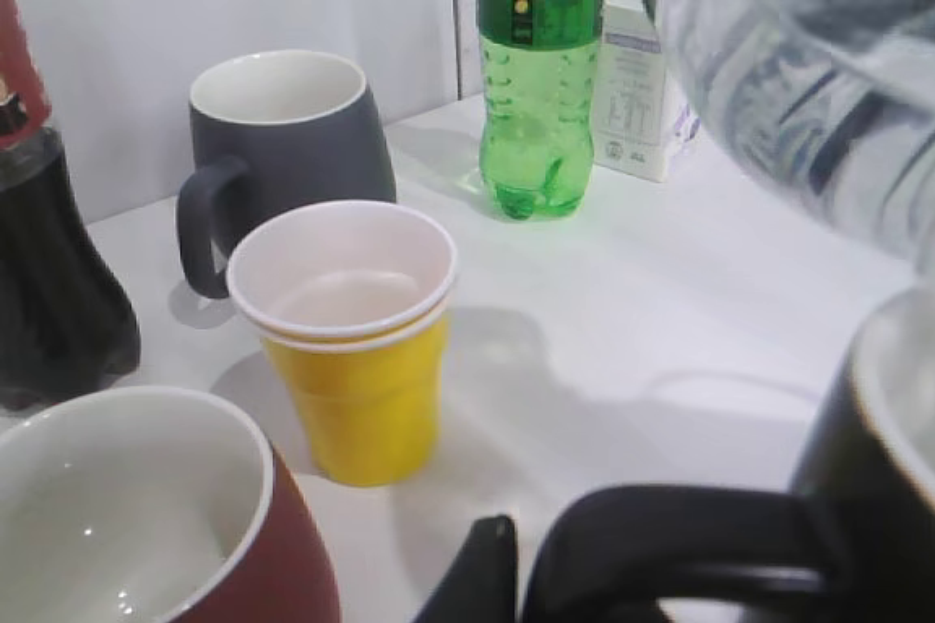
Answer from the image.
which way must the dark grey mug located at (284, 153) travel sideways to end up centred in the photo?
right
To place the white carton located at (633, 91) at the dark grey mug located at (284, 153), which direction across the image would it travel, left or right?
left
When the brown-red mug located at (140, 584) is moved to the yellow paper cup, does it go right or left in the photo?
right
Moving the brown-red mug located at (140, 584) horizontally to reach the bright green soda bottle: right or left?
right
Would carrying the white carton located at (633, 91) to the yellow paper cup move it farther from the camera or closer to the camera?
closer
